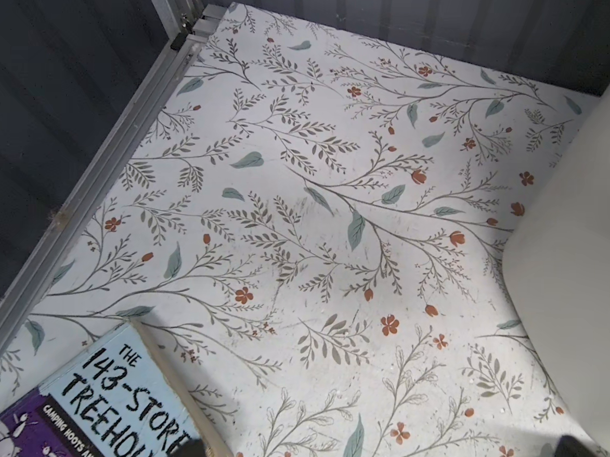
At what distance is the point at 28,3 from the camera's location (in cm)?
37.4

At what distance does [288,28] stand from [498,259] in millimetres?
362

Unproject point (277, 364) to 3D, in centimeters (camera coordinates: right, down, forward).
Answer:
(-2.0, 10.3, 28.6)

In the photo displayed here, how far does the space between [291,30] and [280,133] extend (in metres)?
0.153

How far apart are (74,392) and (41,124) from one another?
25.0 cm

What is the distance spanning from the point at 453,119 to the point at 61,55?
1.304 ft

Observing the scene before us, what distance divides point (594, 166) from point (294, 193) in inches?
10.00

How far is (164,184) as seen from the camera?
1.234ft

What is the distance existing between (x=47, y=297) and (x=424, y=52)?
1.476 ft

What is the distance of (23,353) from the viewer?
0.315m

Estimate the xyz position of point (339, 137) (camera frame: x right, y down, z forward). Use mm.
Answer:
(40, -90, 384)

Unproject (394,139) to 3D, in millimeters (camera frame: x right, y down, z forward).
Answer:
(99, -90, 377)

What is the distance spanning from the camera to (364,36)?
452mm

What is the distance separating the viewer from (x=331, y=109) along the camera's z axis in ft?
1.319

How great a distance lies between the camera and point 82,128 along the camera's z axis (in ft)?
1.460

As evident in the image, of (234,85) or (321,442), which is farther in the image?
(234,85)

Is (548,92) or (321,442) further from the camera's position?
(548,92)

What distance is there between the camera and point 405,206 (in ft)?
1.111

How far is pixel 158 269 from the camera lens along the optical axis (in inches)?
13.23

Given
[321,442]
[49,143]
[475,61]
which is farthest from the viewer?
[475,61]

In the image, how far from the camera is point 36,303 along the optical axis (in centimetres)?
33.9

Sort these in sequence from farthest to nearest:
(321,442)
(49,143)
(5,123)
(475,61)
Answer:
(475,61), (49,143), (5,123), (321,442)

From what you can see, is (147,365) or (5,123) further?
(5,123)
